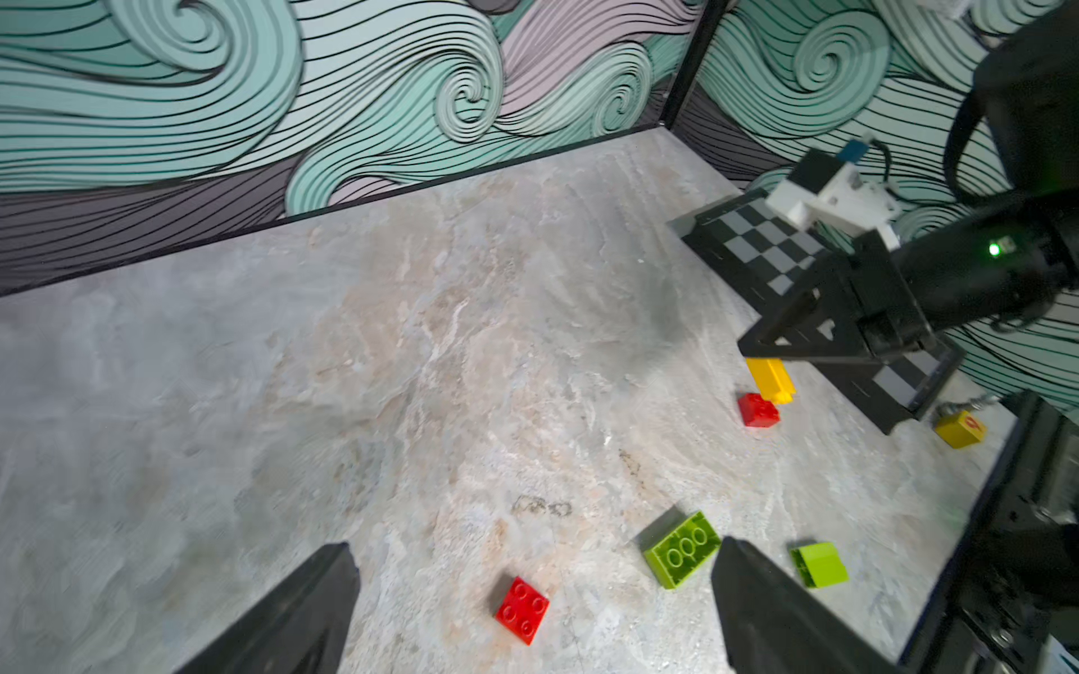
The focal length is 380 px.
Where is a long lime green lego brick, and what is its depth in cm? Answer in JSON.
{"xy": [687, 546], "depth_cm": 33.9}
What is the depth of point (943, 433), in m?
0.476
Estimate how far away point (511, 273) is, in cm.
49.8
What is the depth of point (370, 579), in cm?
30.1
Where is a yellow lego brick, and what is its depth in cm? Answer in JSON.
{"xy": [766, 368], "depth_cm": 30.7}
